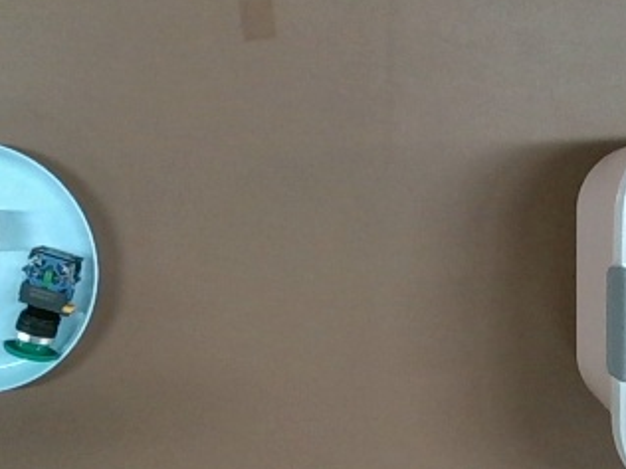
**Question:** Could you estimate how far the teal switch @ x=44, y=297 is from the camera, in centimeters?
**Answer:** The camera is 53.5 centimeters from the teal switch @ x=44, y=297.

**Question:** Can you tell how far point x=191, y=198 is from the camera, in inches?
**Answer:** Close to 22.2 inches.

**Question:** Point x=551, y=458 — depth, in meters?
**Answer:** Its depth is about 0.594 meters.

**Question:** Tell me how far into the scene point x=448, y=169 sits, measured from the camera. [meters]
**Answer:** 0.569 meters from the camera.

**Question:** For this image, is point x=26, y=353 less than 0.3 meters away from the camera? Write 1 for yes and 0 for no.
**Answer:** 0

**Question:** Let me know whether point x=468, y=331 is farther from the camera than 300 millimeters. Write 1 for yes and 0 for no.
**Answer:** 1

